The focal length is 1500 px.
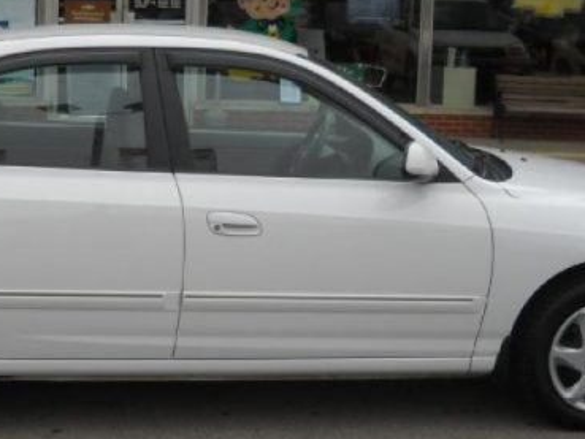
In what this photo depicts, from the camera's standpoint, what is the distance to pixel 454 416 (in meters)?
6.46

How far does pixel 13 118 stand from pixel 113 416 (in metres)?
1.34

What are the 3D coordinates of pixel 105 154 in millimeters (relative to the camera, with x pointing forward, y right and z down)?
(5873, -733, -255)

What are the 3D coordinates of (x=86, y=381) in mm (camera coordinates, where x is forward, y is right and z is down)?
(6239, -862, 676)

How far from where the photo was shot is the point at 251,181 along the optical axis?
5899 millimetres

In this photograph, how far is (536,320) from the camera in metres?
6.09

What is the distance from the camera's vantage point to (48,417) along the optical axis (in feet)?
20.4

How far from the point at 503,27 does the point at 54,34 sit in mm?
11033

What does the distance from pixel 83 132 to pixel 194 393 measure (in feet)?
4.59

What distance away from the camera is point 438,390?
269 inches

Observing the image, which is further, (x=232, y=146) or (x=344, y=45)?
(x=344, y=45)

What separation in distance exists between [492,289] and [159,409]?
1511 mm

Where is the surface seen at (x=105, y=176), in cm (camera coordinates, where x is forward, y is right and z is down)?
(582, -73, -17)

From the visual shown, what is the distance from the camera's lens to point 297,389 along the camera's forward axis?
6784 millimetres

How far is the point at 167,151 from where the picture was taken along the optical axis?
5895mm

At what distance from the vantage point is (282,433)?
614 cm

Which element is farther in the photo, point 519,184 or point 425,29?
point 425,29

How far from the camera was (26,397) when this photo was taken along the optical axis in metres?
6.49

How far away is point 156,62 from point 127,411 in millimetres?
1501

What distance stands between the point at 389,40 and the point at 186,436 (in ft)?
35.5
